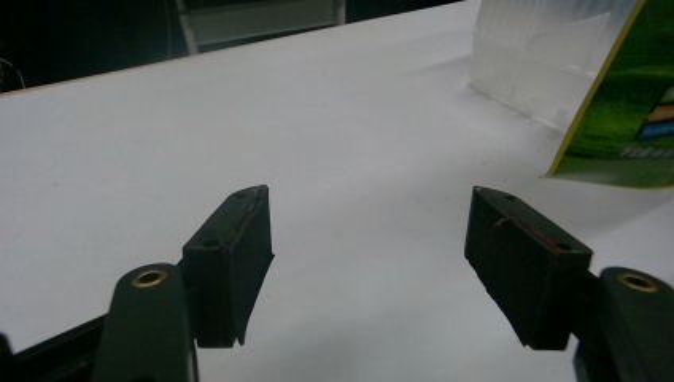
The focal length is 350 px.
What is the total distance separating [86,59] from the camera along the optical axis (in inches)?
56.46

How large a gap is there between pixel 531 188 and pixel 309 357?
191 mm

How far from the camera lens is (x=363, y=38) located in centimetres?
45.7

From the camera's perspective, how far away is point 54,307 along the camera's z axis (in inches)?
7.07

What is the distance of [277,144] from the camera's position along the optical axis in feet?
0.937

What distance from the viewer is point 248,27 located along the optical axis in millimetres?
1597

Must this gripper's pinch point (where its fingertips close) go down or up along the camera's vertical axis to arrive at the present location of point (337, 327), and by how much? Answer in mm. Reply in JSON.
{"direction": "down", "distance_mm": 60}

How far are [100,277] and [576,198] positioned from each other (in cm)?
30.6

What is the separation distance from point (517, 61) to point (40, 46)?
177.2cm

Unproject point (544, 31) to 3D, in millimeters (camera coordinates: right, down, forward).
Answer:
(169, -131, 279)

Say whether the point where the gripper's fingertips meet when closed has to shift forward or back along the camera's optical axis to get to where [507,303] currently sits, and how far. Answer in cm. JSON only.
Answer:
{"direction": "back", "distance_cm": 3.2}

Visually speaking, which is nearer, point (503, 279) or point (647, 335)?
point (647, 335)

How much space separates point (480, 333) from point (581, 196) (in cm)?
13.8

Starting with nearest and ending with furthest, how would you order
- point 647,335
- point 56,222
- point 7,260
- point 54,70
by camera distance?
point 647,335 < point 7,260 < point 56,222 < point 54,70

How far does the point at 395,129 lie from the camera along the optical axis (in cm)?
29.9

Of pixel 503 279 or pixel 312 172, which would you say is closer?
pixel 503 279

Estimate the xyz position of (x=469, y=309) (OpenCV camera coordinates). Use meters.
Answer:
(0.069, 0.061, 0.178)

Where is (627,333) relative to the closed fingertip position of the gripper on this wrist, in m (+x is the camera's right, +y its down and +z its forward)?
(0.034, 0.014, -0.062)

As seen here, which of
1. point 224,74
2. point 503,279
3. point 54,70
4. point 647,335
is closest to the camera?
point 647,335

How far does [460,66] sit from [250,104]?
0.240 m

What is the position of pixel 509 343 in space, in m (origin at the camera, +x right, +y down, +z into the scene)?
(0.083, 0.073, 0.166)

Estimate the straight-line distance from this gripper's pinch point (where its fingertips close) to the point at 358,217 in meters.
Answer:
0.113

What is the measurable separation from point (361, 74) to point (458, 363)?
306 millimetres

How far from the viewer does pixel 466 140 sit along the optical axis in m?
0.287

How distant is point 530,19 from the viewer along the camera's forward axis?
0.286 metres

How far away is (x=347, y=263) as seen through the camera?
0.200 m

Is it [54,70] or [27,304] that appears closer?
[27,304]
